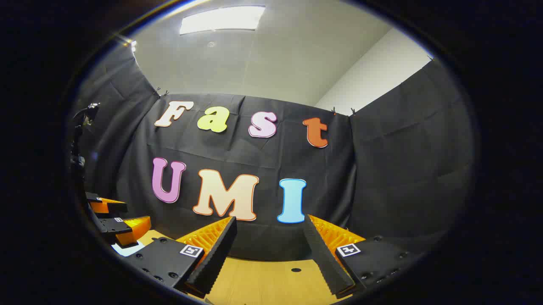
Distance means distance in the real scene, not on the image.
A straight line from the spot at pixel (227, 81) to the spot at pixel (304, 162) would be 2.278 m long.
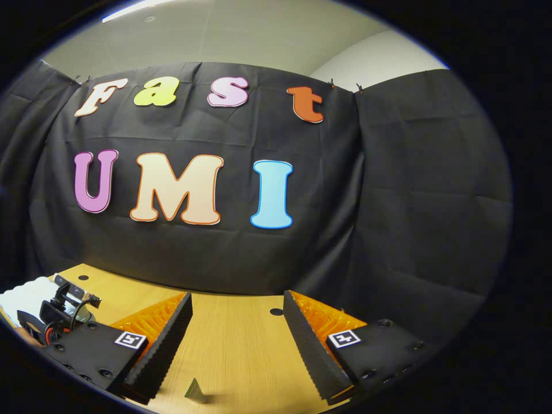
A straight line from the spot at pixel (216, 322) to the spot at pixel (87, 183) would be 0.866 m long.
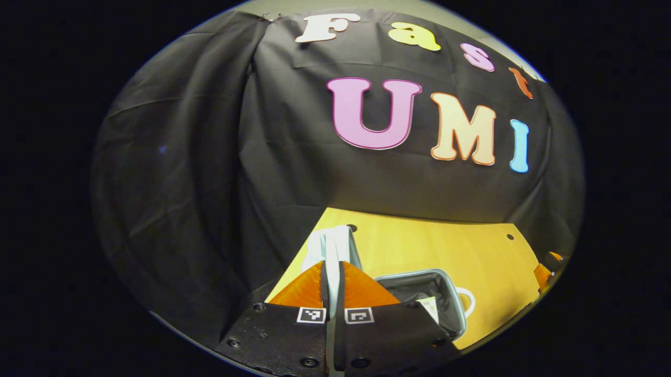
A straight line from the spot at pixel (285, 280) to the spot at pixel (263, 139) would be 0.646 m long.
